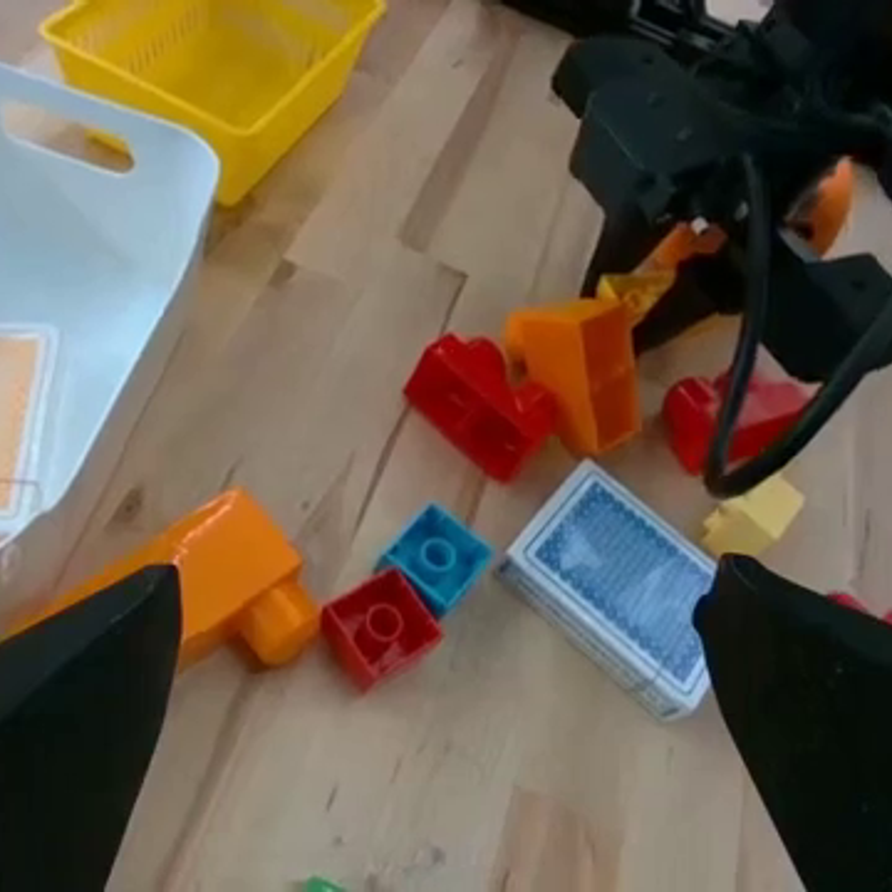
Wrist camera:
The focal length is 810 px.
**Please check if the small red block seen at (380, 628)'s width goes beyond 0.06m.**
no

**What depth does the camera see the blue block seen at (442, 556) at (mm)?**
approx. 306mm

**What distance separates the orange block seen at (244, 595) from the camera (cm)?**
approx. 26.9cm

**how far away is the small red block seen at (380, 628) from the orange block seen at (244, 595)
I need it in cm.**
approx. 5.3cm

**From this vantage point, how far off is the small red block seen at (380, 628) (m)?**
approx. 0.291m

